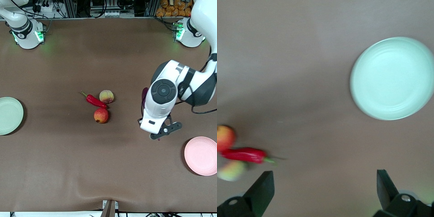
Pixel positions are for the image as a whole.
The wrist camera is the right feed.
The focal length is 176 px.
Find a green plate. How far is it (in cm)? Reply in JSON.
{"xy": [395, 77], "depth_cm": 48.8}
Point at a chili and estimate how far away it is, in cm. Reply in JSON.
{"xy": [246, 155], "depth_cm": 55.8}
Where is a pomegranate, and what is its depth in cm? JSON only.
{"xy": [218, 138], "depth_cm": 52.3}
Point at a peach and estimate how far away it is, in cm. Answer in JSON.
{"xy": [231, 171], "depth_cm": 55.2}
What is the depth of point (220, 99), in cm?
53.3
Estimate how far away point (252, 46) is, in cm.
47.7
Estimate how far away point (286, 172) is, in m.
0.617
